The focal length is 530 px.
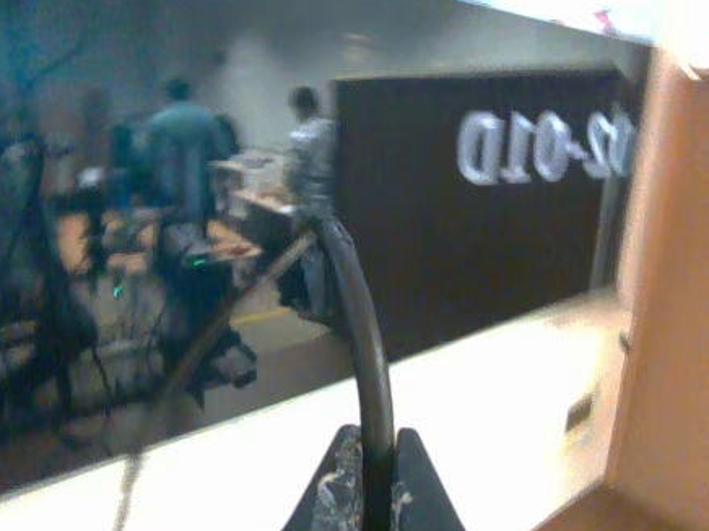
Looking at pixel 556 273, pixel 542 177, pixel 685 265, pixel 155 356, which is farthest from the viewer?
pixel 685 265

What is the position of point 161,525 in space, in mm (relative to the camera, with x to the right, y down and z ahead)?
(-176, 239, 493)

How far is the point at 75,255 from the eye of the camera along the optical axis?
1.312 feet

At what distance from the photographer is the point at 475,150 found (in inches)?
23.67

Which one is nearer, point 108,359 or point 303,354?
point 108,359

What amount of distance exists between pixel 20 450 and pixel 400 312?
36.9 cm

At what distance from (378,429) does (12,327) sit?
0.392m

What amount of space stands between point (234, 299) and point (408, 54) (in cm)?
29.0

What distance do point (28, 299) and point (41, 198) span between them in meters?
0.074

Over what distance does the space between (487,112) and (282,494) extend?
480 mm

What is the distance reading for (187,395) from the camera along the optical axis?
0.480 metres

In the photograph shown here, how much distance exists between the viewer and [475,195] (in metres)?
0.620

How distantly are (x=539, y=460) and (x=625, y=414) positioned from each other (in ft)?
0.748

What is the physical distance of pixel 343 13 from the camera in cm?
47.0

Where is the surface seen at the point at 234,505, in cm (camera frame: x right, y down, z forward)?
(-11.9, 24.3, 53.7)

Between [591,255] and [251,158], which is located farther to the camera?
[591,255]

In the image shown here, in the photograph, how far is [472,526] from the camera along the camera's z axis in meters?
0.807

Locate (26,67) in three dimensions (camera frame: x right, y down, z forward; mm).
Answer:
(-212, -129, 356)

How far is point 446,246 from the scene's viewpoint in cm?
61.3

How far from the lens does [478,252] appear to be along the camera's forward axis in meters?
0.648

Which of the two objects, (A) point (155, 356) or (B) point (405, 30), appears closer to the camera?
(A) point (155, 356)

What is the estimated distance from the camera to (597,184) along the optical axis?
757 mm

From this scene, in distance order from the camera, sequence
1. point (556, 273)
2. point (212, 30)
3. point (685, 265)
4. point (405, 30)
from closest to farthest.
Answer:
point (212, 30) → point (405, 30) → point (556, 273) → point (685, 265)
